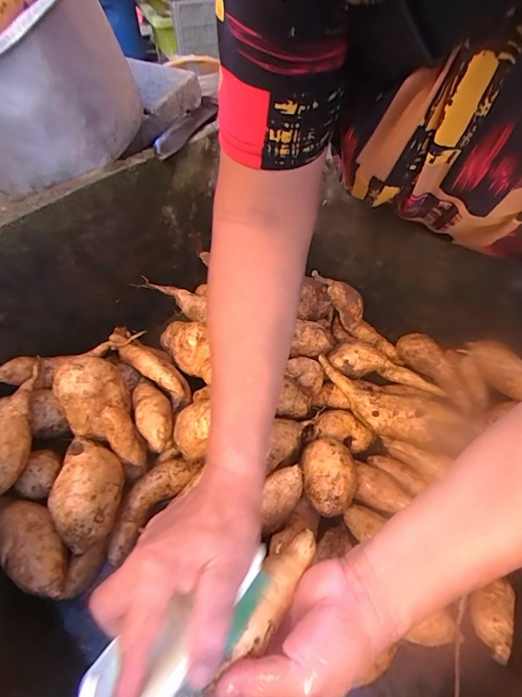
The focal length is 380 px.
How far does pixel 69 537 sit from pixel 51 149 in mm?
399

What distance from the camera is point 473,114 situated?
20.7 cm

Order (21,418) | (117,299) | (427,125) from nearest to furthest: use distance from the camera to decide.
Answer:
1. (427,125)
2. (21,418)
3. (117,299)

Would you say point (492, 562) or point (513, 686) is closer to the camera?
point (492, 562)

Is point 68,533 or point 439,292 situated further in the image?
point 439,292

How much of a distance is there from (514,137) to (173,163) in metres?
0.419

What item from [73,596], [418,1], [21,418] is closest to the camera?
[418,1]

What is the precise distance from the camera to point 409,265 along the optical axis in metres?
0.461

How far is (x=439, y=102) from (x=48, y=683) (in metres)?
0.461

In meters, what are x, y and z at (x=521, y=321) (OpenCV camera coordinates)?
(0.294, -0.031, 0.432)

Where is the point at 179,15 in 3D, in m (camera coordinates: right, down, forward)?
(-0.444, -1.810, 2.086)

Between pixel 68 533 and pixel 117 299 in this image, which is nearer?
pixel 68 533

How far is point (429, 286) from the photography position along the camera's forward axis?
45.6cm

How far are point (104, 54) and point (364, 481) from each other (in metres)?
0.540

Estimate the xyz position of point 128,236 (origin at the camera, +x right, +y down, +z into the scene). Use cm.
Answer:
(-17.0, -14.3, 49.2)

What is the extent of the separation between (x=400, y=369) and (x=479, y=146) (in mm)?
301

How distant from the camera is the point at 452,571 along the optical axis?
0.232m

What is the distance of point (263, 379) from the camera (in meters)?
0.283

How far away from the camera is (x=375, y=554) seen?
25.6 cm

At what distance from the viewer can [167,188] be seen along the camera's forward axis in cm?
51.4

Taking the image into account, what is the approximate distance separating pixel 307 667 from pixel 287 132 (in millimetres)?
325

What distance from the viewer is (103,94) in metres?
0.425

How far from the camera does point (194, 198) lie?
0.552 meters
